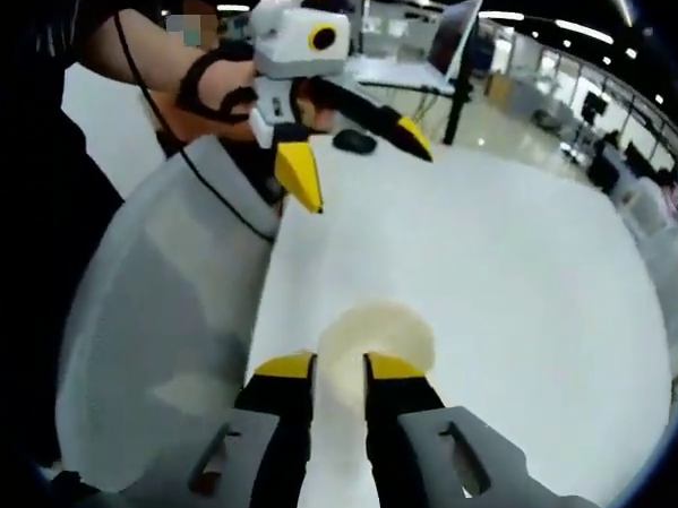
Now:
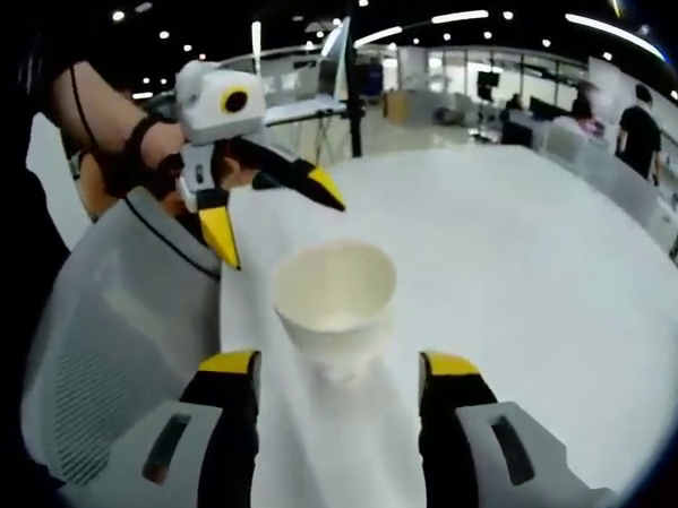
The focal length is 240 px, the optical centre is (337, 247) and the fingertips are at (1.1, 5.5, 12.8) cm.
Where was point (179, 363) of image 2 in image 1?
[216, 322]
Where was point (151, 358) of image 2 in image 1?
[192, 316]
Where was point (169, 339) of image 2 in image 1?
[212, 297]
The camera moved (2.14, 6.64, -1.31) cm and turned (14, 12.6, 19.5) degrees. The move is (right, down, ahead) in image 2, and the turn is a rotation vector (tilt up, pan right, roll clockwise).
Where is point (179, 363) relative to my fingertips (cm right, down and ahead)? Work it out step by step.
Same point in image 1: (216, 322)
Lens distortion: too large to triangulate
Depth ≈ 18.4 cm
Right of the camera ≈ -16.1 cm
Down from the camera ≈ 11.8 cm
Offset = (right, down, depth) − fingertips = (-16.1, 11.8, 18.4) − (1.1, 5.5, 12.8) = (-17.2, 6.3, 5.6) cm
If I closed now, would that point be between the fingertips? no
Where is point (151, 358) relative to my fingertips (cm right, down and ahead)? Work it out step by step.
Same point in image 1: (192, 316)
Lens distortion: large, but it mostly cancels out here
Corrected for the turn = (192, 316) rotated by (-14, -12.6, -19.5) degrees = (134, 480)
Disparity in y = 480 − 358 = 122 px
Pixels from centre = 480 − 247 = 233 px
Depth = (focal length × move down − pixels from centre × move ahead) / disparity = (240 × 6.64 − 233 × (-1.31)) / 122 = (1593.6 − (-305.23)) / 122 = 1898.83 / 122 = 15.6 cm
Right of the camera ≈ -17.5 cm
Down from the camera ≈ 10.4 cm
Offset = (right, down, depth) − fingertips = (-17.5, 10.4, 15.6) − (1.1, 5.5, 12.8) = (-18.6, 4.9, 2.8) cm
If I closed now, would that point be between the fingertips? no
